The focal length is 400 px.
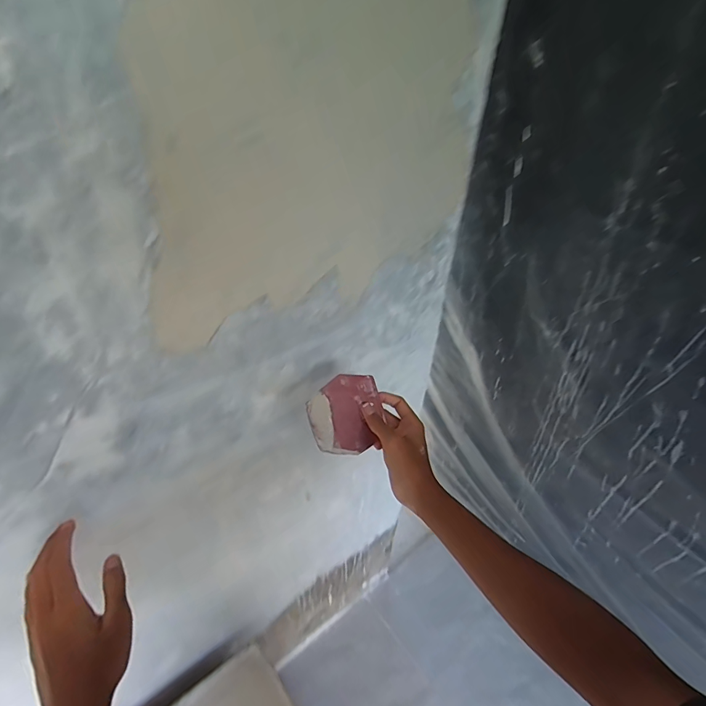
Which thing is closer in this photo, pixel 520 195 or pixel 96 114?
pixel 96 114

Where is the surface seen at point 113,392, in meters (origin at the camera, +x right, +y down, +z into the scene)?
(-0.235, 0.039, 0.391)

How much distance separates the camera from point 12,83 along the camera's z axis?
0.243m

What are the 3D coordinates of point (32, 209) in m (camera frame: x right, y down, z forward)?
(-0.225, -0.101, 0.281)

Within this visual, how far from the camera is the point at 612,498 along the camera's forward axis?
2.585ft

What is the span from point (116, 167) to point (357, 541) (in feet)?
3.285

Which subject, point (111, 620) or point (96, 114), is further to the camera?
point (111, 620)

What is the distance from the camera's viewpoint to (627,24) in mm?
401

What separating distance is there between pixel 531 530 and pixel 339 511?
0.648m

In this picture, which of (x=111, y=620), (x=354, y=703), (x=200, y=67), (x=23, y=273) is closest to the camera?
(x=23, y=273)

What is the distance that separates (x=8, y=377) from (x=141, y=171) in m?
0.199

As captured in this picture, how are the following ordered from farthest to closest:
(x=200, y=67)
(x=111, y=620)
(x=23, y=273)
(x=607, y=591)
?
(x=607, y=591) → (x=111, y=620) → (x=200, y=67) → (x=23, y=273)

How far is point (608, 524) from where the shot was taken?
853 mm

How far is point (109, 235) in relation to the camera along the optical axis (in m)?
0.318

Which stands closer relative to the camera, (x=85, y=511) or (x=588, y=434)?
(x=85, y=511)

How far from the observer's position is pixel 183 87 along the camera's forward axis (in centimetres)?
32.5

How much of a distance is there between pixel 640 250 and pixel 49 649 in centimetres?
73.3

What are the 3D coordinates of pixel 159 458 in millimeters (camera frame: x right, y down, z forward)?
(-227, 124, 471)

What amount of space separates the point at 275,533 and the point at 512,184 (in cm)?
70.8

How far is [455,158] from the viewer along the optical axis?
1.631 ft

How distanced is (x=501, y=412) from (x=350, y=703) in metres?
0.920

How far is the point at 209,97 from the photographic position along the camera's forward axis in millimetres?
332

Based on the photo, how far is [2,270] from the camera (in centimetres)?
28.8
